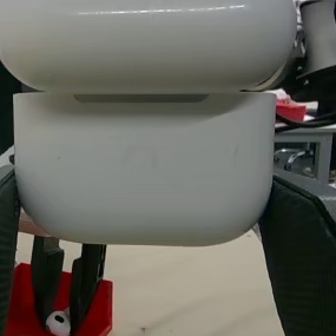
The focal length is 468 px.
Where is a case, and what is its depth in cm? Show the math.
Position in the image: (144, 110)
Edge pixels: (15, 169), (272, 169)
Size in pixels = 272 - 15 = 257 px
Real size ≈ 5.0 cm
Distance from the camera = focal length * real size / size in pixels = 468 * 5.0 / 257 = 9.1 cm
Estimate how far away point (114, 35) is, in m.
0.075
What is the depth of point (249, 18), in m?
0.072
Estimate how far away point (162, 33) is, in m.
0.073
